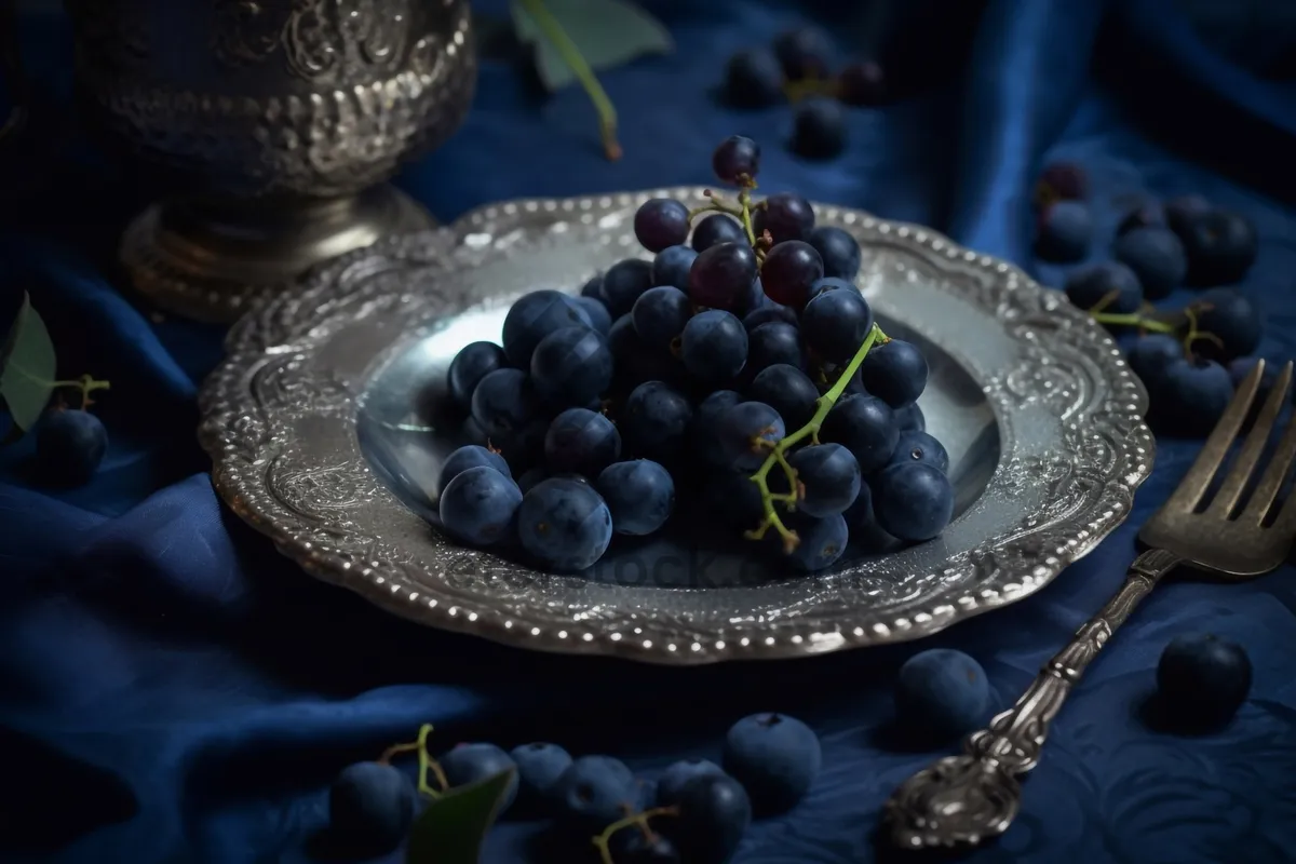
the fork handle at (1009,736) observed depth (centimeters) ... 46.1
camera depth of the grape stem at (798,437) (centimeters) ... 48.0
